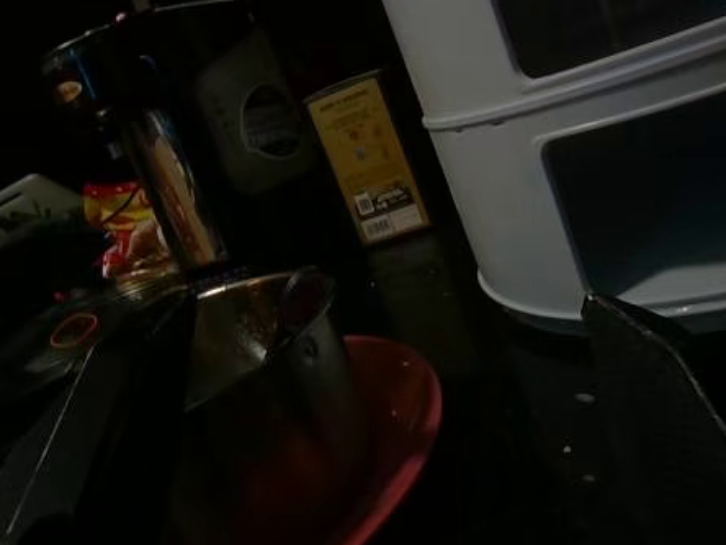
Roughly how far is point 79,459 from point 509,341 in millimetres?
288

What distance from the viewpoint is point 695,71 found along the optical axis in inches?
9.34

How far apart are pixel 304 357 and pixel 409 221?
0.369m

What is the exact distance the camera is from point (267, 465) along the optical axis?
22.2 centimetres

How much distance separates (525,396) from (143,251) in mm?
690

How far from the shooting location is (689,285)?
11.11 inches

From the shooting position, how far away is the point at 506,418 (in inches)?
10.88

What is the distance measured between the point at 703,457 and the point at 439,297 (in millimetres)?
356

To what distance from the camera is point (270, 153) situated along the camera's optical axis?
1.832ft

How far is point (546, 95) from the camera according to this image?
26.1 centimetres

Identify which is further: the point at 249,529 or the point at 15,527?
the point at 249,529

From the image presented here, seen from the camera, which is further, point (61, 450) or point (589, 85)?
point (589, 85)

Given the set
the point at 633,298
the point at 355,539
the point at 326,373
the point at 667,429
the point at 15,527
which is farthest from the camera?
the point at 633,298

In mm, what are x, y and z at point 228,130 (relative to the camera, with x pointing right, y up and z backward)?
(-114, 119, -541)

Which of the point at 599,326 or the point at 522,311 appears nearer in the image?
the point at 599,326

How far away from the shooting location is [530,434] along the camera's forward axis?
26.0 cm

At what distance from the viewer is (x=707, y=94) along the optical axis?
0.238 meters

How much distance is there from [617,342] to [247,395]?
140 millimetres

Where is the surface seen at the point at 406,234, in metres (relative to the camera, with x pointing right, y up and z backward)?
(0.037, 0.035, -0.594)

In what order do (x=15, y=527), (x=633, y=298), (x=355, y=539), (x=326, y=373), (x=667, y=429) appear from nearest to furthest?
1. (x=15, y=527)
2. (x=667, y=429)
3. (x=355, y=539)
4. (x=326, y=373)
5. (x=633, y=298)

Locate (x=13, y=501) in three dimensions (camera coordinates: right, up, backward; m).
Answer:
(-0.035, -0.023, -0.066)

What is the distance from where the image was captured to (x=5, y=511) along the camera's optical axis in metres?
0.066

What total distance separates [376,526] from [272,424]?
0.046 m
